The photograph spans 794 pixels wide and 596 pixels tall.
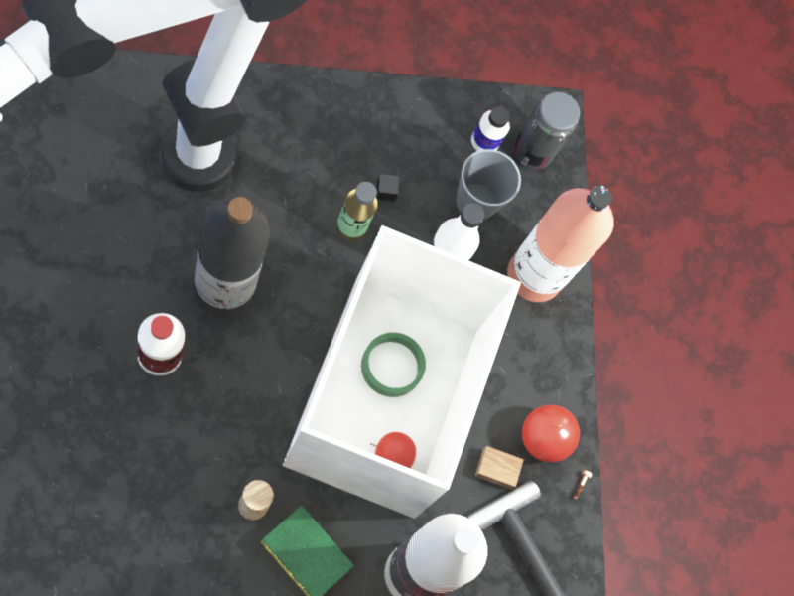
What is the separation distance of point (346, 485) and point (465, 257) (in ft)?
1.171

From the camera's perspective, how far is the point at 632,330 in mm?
2957

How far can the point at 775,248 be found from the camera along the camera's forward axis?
308.3 cm

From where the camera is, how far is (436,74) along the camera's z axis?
120.65 inches

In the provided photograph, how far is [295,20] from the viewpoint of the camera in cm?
304.2

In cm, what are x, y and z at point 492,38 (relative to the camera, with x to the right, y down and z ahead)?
(21.4, -58.1, 311.9)

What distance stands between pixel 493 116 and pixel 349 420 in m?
0.502

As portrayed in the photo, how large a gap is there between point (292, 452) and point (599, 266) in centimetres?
129.5

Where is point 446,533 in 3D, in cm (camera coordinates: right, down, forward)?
(5.9, 28.4, 168.1)

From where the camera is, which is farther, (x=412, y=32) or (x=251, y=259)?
(x=412, y=32)

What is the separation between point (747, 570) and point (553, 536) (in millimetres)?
1001

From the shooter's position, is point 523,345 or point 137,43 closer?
point 523,345

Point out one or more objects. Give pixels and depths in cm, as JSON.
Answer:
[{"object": "bottle", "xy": [491, 129], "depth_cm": 209.5}]

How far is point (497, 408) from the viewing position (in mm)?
2035

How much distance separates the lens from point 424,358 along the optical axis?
201.0 centimetres

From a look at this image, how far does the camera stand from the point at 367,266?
1.831 metres

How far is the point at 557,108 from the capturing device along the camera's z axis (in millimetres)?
2040

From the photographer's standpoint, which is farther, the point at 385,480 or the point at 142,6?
the point at 385,480
